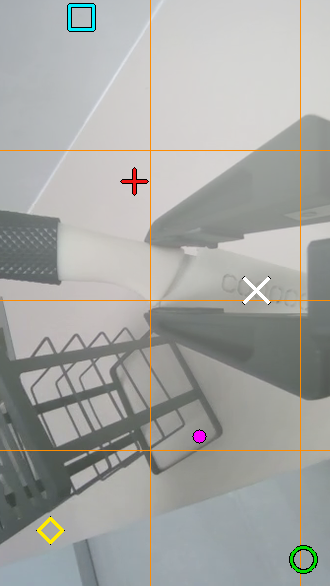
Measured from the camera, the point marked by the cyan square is 440 millimeters away.
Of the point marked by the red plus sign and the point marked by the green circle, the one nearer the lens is the point marked by the red plus sign.
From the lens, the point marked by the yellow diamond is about 530 millimeters away.
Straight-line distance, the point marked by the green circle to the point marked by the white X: 1261 millimeters.
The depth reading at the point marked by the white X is 129 millimeters.
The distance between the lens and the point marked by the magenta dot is 360 millimeters.
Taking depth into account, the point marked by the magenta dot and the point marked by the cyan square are 563 millimeters apart.
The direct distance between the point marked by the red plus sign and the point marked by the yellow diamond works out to 581 millimeters.
